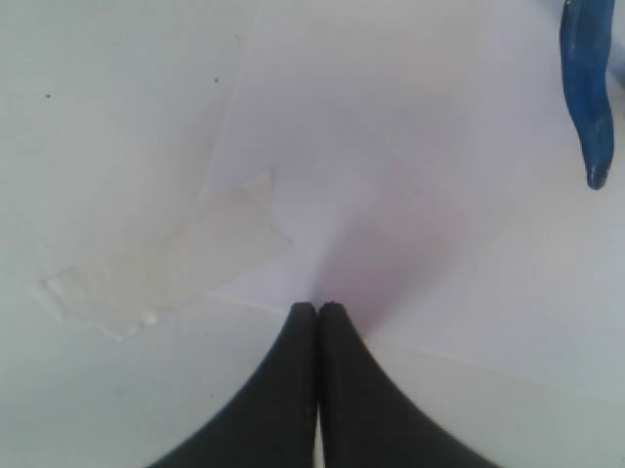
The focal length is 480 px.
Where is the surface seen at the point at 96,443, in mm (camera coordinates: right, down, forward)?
(-47, 50, 105)

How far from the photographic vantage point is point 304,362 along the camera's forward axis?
0.088m

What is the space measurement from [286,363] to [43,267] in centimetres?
5.8

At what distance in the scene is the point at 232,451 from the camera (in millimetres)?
61

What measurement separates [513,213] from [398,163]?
0.039 meters

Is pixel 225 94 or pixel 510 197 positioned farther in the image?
pixel 510 197

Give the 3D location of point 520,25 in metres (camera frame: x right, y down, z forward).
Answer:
(0.064, -0.057, 0.149)

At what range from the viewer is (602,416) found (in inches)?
5.70

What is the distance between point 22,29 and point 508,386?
15.2 centimetres

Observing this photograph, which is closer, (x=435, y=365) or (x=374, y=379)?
(x=374, y=379)

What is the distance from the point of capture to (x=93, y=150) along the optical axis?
0.109 m

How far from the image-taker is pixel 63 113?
10.8cm

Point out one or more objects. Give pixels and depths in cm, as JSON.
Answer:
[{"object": "blue stroke", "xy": [586, 88], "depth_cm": 15.5}]

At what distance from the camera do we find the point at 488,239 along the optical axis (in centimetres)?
14.0

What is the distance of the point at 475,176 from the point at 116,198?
97 millimetres

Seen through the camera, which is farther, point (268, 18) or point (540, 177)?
point (540, 177)

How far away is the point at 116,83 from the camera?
0.112 meters

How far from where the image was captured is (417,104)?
5.36 inches
